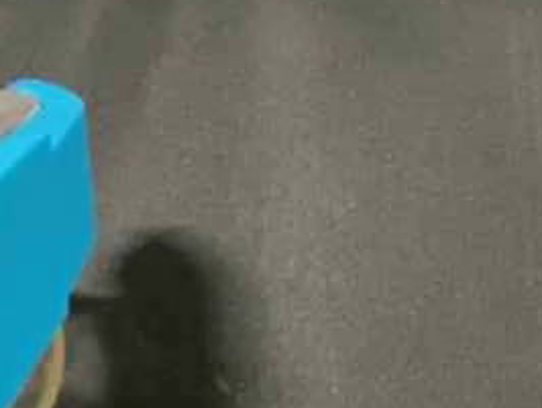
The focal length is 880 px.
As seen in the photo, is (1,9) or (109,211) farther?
(1,9)

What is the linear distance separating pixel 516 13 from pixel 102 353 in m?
0.160

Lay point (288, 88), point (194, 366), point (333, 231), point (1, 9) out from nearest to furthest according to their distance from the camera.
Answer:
1. point (194, 366)
2. point (333, 231)
3. point (288, 88)
4. point (1, 9)

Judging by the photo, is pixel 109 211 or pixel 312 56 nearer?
pixel 109 211

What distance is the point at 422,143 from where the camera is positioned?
0.235 meters

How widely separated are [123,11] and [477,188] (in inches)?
5.54

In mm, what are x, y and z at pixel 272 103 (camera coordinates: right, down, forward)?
(0, -28, 255)

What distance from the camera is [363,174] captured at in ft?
0.751

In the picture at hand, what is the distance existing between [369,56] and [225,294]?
0.096 m

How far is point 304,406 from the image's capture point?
0.179 m

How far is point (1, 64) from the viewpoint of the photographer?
290 mm

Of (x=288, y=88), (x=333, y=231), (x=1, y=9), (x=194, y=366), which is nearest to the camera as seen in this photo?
(x=194, y=366)

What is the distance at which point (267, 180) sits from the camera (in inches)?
9.11

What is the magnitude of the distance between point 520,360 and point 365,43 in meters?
0.119

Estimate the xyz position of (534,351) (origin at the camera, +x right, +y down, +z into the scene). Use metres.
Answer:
(0.054, 0.030, 0.184)

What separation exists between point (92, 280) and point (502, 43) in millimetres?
135

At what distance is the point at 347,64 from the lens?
264mm

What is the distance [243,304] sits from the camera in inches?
7.90

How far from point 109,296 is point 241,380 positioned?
0.138 ft

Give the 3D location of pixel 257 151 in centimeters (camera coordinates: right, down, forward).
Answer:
(-0.4, -1.4, 24.0)

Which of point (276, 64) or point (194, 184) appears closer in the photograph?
point (194, 184)

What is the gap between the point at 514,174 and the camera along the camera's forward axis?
0.732ft

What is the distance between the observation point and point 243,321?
197mm
